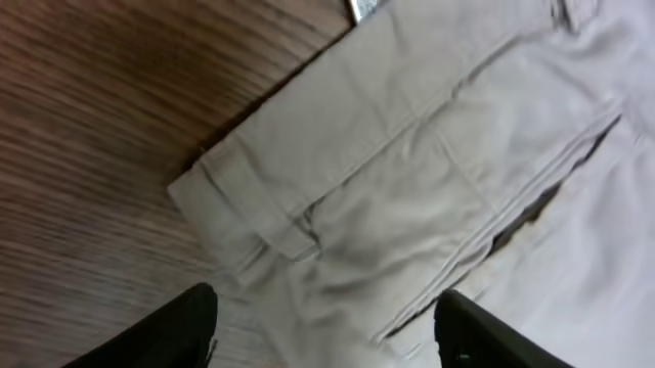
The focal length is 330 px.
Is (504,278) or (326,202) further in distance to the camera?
(504,278)

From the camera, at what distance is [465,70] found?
137mm

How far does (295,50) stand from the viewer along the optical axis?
0.120 meters

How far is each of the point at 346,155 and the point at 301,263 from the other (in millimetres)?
48

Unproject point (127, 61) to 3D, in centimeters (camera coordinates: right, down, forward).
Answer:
(-6.6, -4.0, 10.8)

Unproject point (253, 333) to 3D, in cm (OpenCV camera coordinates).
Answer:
(-3.2, 6.3, 14.1)

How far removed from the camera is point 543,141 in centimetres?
15.4

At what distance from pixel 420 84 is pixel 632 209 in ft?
0.477

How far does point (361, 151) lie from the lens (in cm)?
13.4

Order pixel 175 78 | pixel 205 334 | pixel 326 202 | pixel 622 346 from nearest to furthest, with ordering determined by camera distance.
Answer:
1. pixel 205 334
2. pixel 175 78
3. pixel 326 202
4. pixel 622 346

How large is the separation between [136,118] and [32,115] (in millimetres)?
30

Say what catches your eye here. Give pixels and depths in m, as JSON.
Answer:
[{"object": "shorts", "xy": [430, 194], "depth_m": 0.146}]

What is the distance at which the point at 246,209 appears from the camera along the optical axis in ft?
0.421

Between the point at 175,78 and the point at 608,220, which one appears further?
the point at 608,220

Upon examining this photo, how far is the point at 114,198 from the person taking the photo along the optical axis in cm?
11.6

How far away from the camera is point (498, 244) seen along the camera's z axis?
16.1 cm

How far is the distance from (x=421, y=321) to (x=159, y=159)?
134 millimetres

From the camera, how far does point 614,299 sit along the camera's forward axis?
19.1cm
